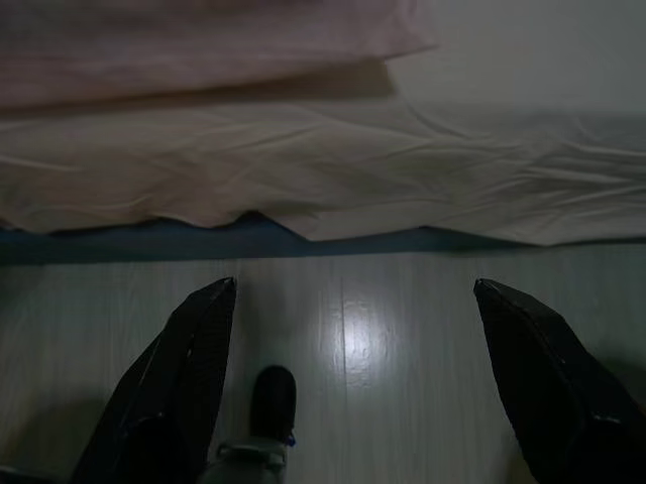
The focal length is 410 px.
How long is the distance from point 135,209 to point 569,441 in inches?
16.11

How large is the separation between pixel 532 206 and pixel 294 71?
0.919ft

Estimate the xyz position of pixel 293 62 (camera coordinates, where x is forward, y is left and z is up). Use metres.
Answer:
(0.238, 0.018, 0.103)

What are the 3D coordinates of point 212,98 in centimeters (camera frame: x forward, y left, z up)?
(26.6, 7.3, 9.1)

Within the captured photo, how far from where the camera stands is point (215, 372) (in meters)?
0.091

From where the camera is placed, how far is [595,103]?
1.012ft

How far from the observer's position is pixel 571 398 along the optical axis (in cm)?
6.8

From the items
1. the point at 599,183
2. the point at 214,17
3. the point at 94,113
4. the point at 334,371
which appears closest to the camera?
the point at 214,17

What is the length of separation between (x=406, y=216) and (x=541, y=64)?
18.0 centimetres

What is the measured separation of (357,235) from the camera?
0.486m

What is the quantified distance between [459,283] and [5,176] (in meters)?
0.618

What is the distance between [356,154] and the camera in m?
0.319

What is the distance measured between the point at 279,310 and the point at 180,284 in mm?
171

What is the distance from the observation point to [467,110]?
30.2 centimetres

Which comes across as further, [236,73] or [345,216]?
[345,216]

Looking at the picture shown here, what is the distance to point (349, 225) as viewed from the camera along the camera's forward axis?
46.4 cm

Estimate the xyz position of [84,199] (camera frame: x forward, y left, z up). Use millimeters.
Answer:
(375, 221, 36)

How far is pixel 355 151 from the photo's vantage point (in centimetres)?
31.5

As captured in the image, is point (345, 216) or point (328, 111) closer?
point (328, 111)

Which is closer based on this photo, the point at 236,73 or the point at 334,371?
the point at 236,73

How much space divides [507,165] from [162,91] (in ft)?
0.876

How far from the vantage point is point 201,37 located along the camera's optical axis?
22.3 centimetres

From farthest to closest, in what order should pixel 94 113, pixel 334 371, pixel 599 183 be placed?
pixel 334 371, pixel 599 183, pixel 94 113
